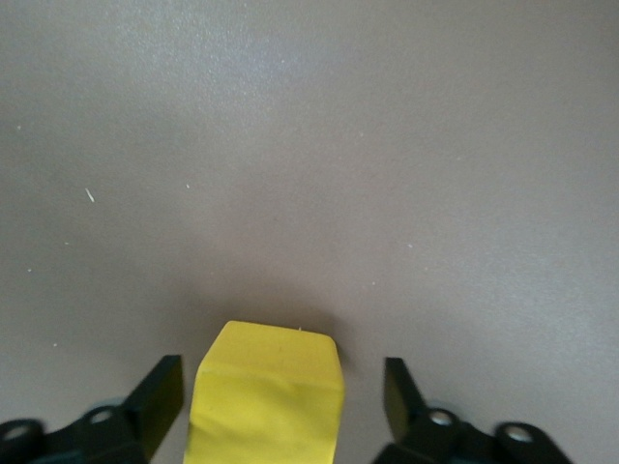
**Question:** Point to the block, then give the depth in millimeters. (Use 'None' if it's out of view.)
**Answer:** column 265, row 394, 118 mm

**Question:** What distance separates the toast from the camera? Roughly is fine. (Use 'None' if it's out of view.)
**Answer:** None

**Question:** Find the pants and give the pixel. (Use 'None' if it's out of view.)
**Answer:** None

